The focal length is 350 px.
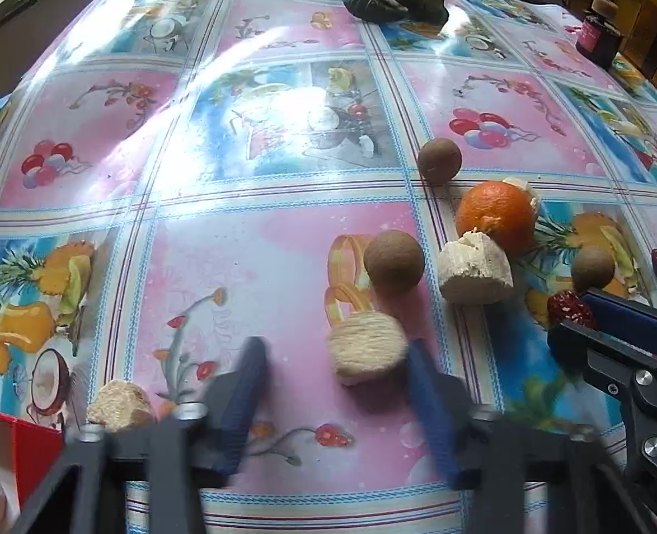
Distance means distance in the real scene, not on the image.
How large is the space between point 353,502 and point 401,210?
0.413 ft

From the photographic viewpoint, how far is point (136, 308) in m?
0.14

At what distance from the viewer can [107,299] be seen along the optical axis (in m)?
0.14

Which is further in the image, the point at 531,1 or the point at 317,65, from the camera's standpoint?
the point at 531,1

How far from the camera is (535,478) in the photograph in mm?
60

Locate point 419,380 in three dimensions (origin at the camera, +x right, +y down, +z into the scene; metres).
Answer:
(0.028, 0.034, 0.098)

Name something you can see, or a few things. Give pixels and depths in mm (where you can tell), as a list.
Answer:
- patterned tablecloth (239, 258): 148 mm
- red-rimmed tray (34, 431)

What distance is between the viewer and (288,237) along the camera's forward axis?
0.500 feet

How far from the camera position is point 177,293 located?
0.14m

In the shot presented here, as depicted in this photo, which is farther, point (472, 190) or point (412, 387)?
point (472, 190)

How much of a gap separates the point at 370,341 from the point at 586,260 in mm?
108

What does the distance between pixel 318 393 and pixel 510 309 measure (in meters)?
0.09

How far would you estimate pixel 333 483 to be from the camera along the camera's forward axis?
10.3 cm

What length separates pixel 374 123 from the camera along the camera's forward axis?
7.47 inches

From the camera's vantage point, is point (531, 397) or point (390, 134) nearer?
point (531, 397)

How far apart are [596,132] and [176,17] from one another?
1.248ft

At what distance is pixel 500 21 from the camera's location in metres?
0.30

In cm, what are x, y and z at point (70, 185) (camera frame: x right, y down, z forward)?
(-16.9, -5.3, 17.5)
